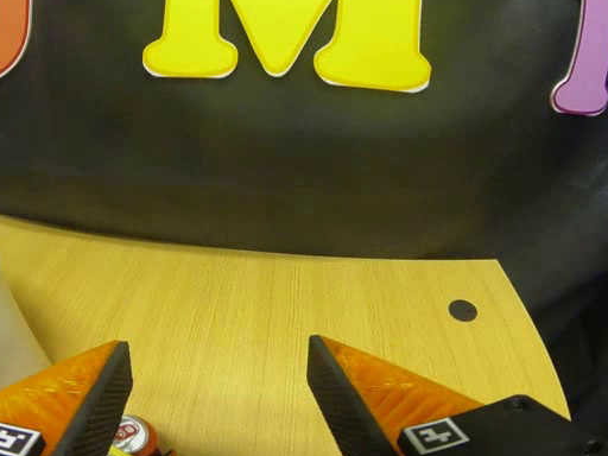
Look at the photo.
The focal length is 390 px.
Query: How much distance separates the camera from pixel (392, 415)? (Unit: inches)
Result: Roughly 3.8 in.
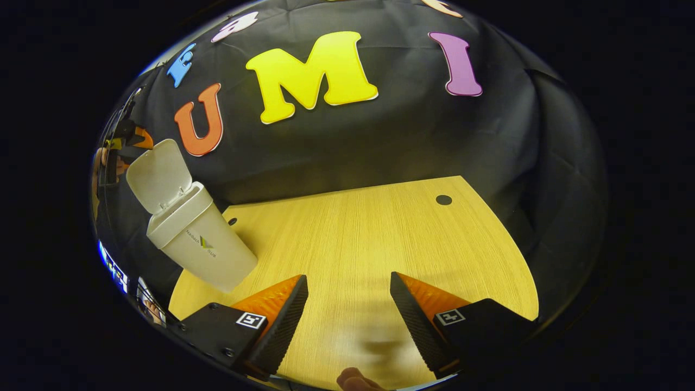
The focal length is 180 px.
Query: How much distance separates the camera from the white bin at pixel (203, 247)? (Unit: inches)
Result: Roughly 11.3 in.
